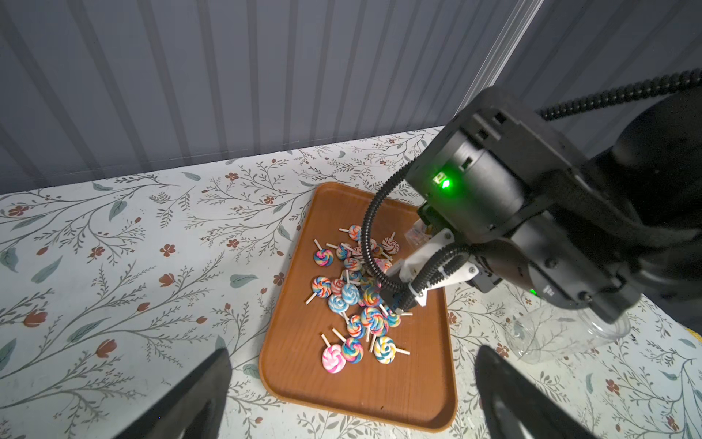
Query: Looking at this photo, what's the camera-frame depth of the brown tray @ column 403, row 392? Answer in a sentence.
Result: The depth of the brown tray is 27.4 centimeters.
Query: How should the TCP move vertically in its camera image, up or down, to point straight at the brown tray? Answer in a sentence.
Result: In the wrist camera frame, the gripper points at the brown tray by going down.
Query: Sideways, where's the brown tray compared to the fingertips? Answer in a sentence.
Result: Lining my fingers up with the brown tray takes a sideways move of 5.8 centimeters to the right.
